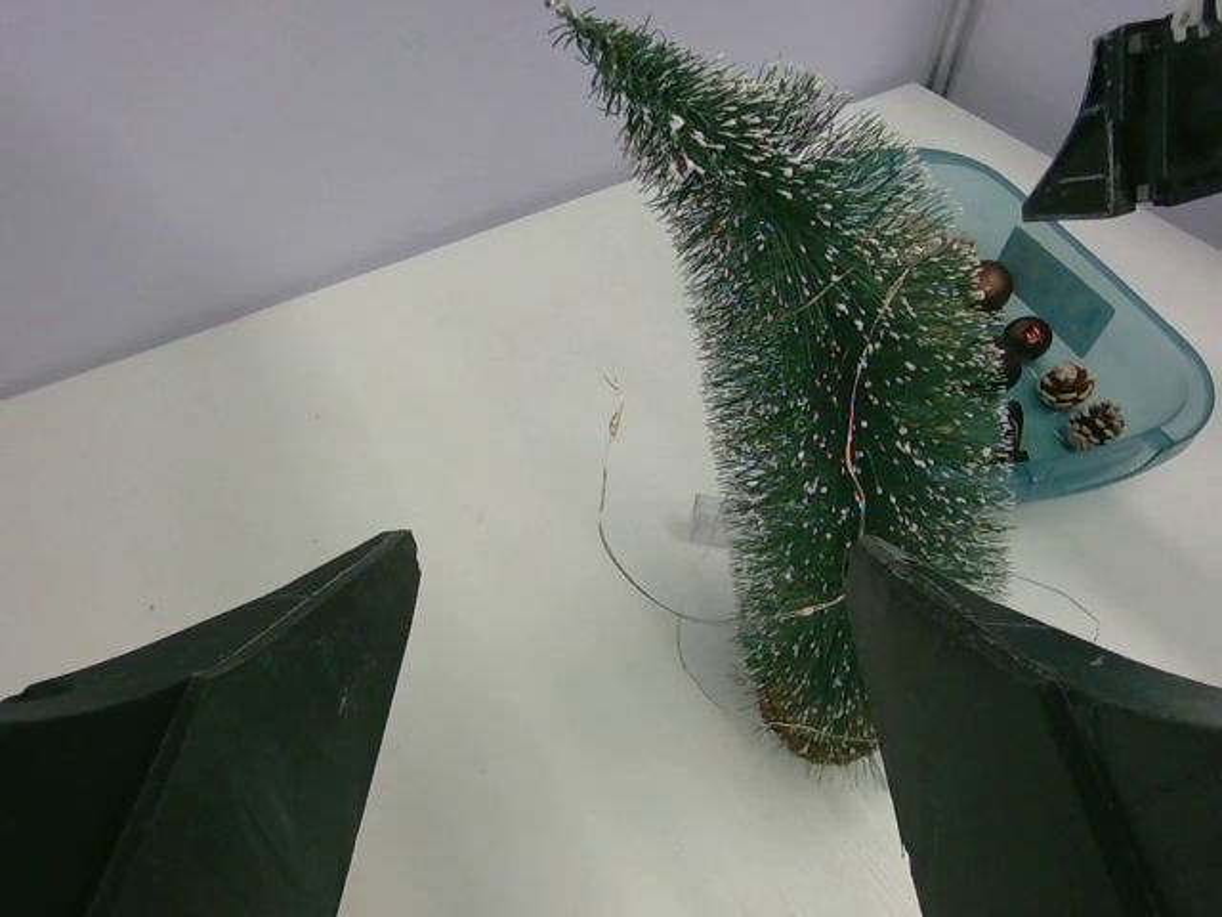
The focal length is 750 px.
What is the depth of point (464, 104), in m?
0.67
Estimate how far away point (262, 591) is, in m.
0.51
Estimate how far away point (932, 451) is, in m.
0.23
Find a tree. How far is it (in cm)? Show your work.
Pixel: (846, 344)
Edge pixels: (704, 379), (980, 295)
Apparent span = √((980 - 704)² + (379 - 295)²) = 288 px
Actual span ≈ 8.6 cm
Distance from the camera = focal length × actual span / apparent span = 750 × 8.6 / 288 = 22.4 cm
